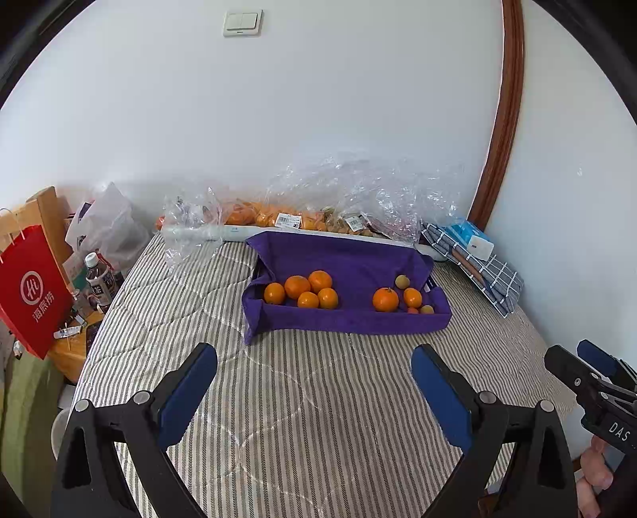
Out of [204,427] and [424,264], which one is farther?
[424,264]

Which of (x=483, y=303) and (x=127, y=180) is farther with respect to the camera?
(x=127, y=180)

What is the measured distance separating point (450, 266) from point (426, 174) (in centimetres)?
27.9

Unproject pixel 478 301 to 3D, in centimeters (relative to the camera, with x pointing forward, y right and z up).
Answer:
(45.5, 36.5, -5.6)

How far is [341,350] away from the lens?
12.93 inches

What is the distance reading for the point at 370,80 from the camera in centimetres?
44.7

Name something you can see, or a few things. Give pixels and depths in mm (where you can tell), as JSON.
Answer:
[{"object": "red paper bag", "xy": [30, 291]}, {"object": "purple towel", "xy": [350, 259], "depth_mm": 485}, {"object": "striped quilt", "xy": [303, 399], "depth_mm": 265}, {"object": "bottle", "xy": [98, 277]}]

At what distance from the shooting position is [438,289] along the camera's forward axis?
41.0cm

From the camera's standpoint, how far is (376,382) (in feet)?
0.961

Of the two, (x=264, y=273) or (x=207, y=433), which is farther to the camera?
(x=264, y=273)

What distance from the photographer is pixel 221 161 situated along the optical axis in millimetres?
530

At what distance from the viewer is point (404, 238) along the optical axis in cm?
52.9

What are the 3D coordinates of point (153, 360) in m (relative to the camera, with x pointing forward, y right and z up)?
(0.264, -0.218, -0.113)

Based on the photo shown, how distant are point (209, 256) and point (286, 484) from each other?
1.327 ft

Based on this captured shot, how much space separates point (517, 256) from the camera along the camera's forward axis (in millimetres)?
552

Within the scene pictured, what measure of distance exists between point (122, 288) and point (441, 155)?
852 mm

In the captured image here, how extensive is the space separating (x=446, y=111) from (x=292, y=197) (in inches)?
20.24

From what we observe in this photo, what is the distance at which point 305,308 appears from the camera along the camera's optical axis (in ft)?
1.088
